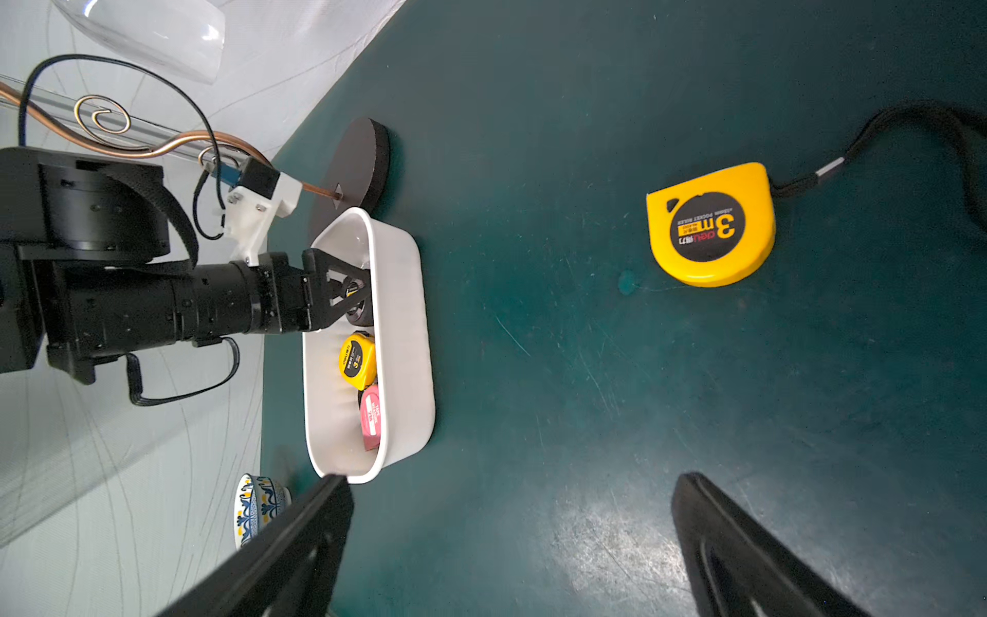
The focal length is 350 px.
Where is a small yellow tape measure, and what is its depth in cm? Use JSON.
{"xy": [711, 217], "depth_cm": 18.2}
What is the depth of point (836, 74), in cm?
17.3
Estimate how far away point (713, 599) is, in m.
0.080
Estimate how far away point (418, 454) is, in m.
0.356
